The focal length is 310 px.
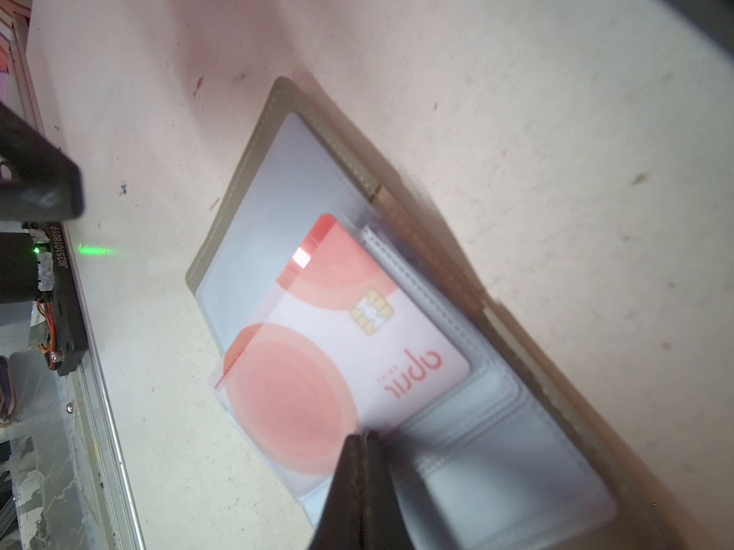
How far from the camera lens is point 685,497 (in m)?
0.062

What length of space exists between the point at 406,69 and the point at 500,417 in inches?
3.50

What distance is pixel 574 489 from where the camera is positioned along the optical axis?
68mm

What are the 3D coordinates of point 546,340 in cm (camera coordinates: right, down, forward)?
(4.2, 1.4, 7.3)

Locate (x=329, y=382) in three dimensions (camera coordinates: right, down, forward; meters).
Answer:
(-0.012, 0.031, 0.096)

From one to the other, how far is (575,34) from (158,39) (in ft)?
0.679

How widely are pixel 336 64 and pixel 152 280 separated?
16.7 centimetres

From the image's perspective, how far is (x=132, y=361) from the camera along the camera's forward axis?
21.7cm

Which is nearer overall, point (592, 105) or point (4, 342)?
point (592, 105)

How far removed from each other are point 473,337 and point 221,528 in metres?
0.175

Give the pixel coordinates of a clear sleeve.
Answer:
(488,457)

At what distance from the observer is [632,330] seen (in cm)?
6.4

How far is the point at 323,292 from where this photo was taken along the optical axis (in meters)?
0.090

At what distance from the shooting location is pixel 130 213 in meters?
0.205

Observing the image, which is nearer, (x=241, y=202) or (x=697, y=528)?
(x=697, y=528)

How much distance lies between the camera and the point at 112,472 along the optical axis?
25.3 centimetres

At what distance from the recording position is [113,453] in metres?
0.251

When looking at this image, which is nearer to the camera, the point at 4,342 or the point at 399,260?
the point at 399,260
